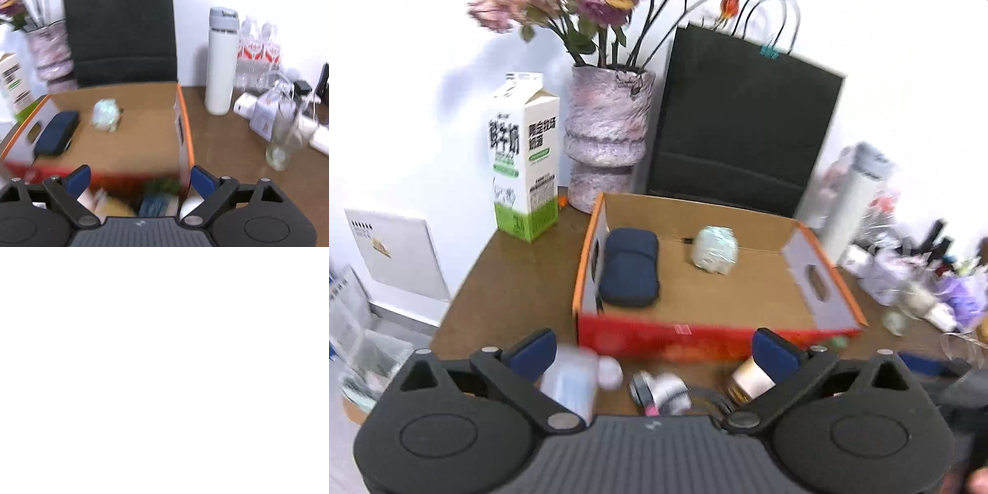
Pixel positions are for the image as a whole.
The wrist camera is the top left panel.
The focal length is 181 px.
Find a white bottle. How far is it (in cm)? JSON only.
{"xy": [221, 59], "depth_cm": 31.0}
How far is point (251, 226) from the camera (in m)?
0.046
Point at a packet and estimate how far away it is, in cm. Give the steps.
Pixel: (105, 115)
Endpoints: (103, 130), (109, 98)
Size in pixels = sqrt((109 - 103)^2 + (130 - 98)^2) = 33 px
Actual size: about 6.7 cm
Depth = focal length * actual size / size in pixels = 181 * 6.7 / 33 = 36.7 cm
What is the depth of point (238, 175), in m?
0.262
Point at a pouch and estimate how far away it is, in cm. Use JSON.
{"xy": [57, 133], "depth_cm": 35.0}
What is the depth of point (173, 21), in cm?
30.5
